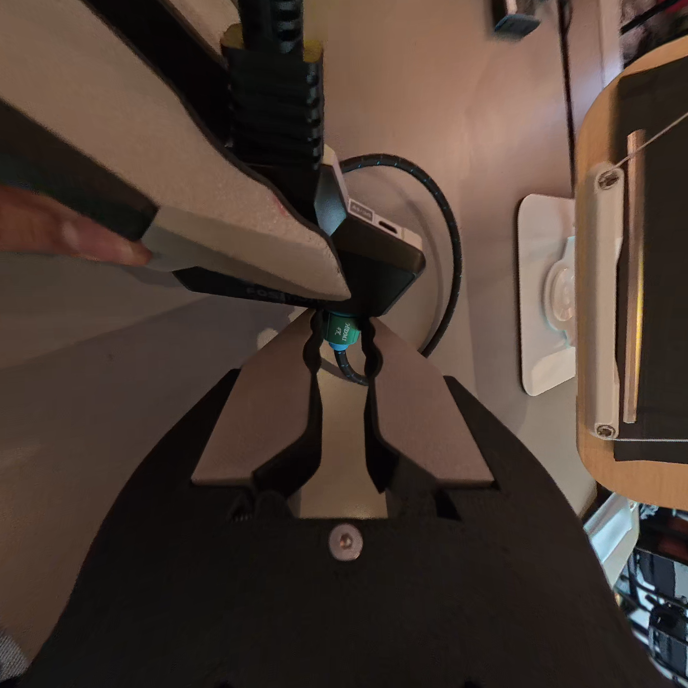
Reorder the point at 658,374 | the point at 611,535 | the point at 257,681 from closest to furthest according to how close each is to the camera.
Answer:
the point at 257,681 < the point at 658,374 < the point at 611,535

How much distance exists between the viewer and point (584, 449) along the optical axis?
10.26 inches

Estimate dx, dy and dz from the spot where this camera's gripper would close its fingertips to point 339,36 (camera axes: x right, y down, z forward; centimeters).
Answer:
(-0.3, -18.8, 3.7)

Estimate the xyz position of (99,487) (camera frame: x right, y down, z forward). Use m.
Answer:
(-0.120, 0.071, 0.142)

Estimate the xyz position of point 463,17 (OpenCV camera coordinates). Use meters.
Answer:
(0.102, -0.279, 0.246)

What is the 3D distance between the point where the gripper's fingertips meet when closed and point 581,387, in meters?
0.233

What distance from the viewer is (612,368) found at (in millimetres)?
221

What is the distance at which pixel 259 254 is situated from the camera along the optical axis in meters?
0.073

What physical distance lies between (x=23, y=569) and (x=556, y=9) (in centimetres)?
63.2

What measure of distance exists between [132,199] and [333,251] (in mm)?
51

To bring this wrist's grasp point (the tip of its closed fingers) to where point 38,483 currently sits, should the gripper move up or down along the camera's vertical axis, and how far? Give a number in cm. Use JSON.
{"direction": "down", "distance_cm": 7.7}

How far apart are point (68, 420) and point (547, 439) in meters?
0.469

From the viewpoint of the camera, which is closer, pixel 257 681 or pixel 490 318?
pixel 257 681

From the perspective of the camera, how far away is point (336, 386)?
0.681ft

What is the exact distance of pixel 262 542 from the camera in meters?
0.050

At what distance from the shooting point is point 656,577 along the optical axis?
1898 millimetres

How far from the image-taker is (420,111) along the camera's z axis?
22.9 centimetres

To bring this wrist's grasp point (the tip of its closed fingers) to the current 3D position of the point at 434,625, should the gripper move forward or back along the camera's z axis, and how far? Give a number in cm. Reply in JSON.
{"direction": "back", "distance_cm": 11.2}

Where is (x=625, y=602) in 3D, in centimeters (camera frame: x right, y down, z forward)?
(264.2, 242.0, 270.6)

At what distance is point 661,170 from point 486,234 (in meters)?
0.116

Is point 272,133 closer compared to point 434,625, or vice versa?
point 434,625

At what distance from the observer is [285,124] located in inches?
2.60

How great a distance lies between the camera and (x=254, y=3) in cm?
5.1

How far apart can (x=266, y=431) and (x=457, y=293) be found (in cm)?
21.9

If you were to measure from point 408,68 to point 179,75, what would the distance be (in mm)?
224

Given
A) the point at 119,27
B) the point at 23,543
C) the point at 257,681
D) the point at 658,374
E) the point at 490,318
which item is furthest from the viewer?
the point at 490,318
